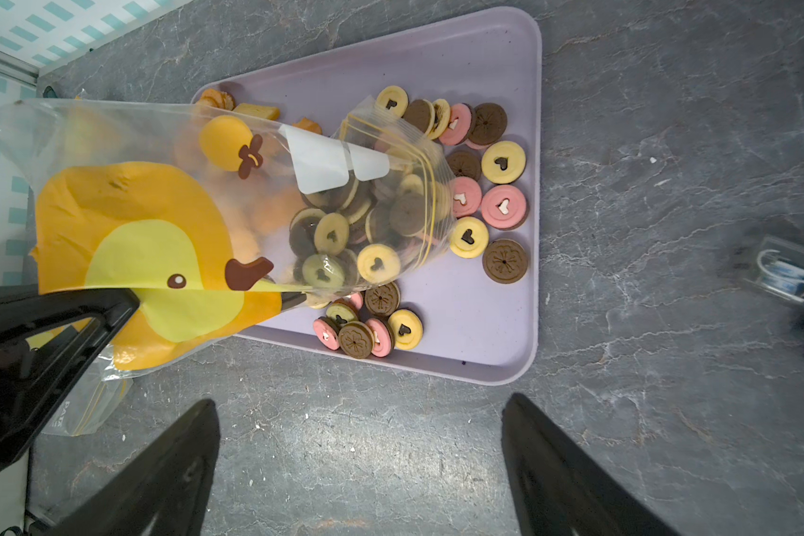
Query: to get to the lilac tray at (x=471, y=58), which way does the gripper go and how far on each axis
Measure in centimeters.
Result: right: 9.5, up: 9.8, forward: 24.1
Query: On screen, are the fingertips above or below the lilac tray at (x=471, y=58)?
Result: Below.
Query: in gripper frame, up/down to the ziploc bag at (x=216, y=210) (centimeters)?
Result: up: 3.2
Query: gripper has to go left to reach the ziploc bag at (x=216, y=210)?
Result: Yes.
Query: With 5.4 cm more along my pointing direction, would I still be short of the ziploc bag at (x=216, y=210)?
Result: Yes.
